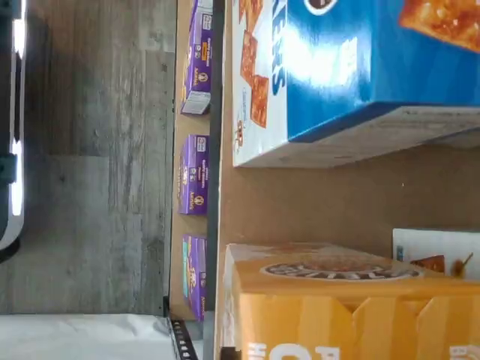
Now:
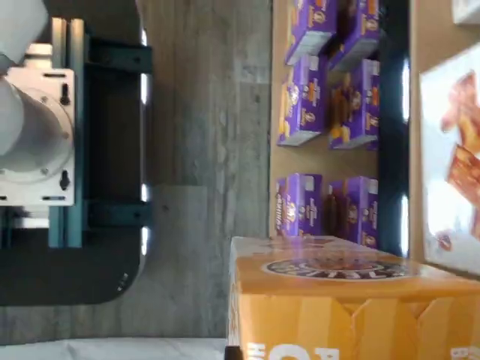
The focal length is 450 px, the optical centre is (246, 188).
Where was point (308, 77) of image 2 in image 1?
[201, 37]
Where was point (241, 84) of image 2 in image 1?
[147, 52]
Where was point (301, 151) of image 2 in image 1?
[203, 119]
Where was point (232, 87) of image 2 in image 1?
[137, 54]
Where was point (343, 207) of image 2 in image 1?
hidden
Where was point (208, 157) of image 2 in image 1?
[110, 126]
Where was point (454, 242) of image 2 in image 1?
[244, 136]
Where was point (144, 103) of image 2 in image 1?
[19, 53]
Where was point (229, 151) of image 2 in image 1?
[133, 120]
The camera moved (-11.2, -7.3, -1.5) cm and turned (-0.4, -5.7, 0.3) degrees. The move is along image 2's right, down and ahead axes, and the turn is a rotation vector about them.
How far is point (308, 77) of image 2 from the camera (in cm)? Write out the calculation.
Same point in image 1: (201, 37)
Lens distortion: small
Without the rotation = (201, 37) rotated by (0.4, 5.7, -0.3) degrees = (245, 34)
Shift in x = 245 - 308 = -63 px
Pixels from centre = 245 - 246 = -1 px
Depth = (focal length * move right - pixels from centre * move ahead) / shift = (450 * (-11.2) - (-1) * (-1.5)) / (-63) = (-5040 - 1.5) / (-63) = -5041.5 / (-63) = 80.0 cm
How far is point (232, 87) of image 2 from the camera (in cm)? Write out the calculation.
Same point in image 1: (137, 54)
Lens distortion: small
Without the rotation = (137, 54) rotated by (0.4, 5.7, -0.3) degrees = (183, 54)
Shift in x = 183 - 232 = -49 px
Pixels from centre = 183 - 246 = -63 px
Depth = (focal length * move right - pixels from centre * move ahead) / shift = (450 * (-11.2) - (-63) * (-1.5)) / (-49) = (-5040 - 94.5) / (-49) = -5134.5 / (-49) = 104.8 cm
